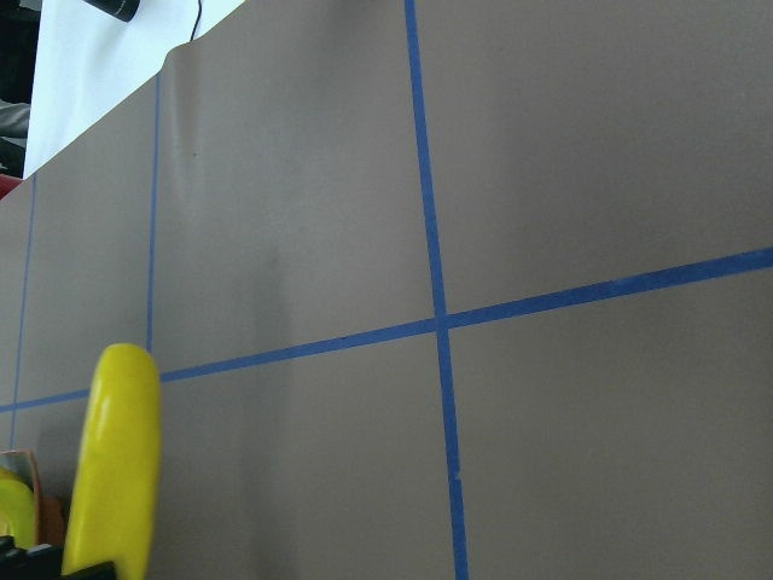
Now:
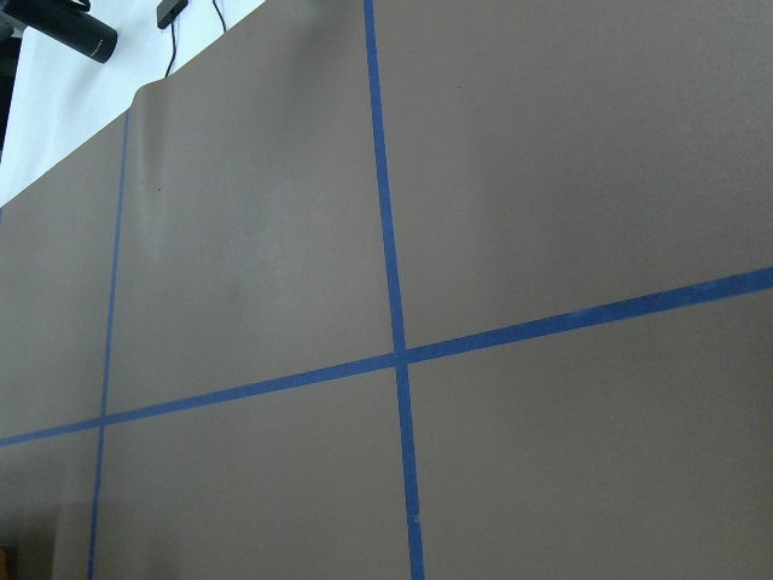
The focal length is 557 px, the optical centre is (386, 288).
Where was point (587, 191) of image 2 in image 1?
[633, 158]
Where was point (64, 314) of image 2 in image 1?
[104, 277]
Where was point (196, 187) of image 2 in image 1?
[231, 153]
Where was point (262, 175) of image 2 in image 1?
[298, 141]
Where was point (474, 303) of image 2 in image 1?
[515, 270]
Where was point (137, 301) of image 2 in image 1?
[176, 265]
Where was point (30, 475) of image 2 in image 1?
[80, 430]
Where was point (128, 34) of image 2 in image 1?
out of view
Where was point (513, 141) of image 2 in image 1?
[557, 107]
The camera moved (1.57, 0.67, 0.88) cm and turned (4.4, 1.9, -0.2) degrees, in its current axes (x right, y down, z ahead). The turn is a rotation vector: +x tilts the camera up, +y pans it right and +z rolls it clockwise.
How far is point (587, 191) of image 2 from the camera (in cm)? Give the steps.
Match in image 1: (633, 158)
Lens distortion: small
Corrected for the turn = (633, 158) rotated by (-4.4, -1.9, 0.2) degrees = (608, 205)
Shift in x = 608 - 587 = 21 px
Pixels from centre = 608 - 386 = 222 px
Depth = (focal length * move right - pixels from centre * move ahead) / shift = (557 * 1.57 - 222 * 0.88) / 21 = (874.49 - 195.36) / 21 = 679.13 / 21 = 32.3 cm
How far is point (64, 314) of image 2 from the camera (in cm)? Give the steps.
Match in image 1: (104, 277)
Lens distortion: small
Corrected for the turn = (104, 277) rotated by (-4.4, -1.9, 0.2) degrees = (80, 319)
Shift in x = 80 - 64 = 16 px
Pixels from centre = 80 - 386 = -306 px
Depth = (focal length * move right - pixels from centre * move ahead) / shift = (557 * 1.57 - (-306) * 0.88) / 16 = (874.49 - (-269.28)) / 16 = 1143.77 / 16 = 71.5 cm
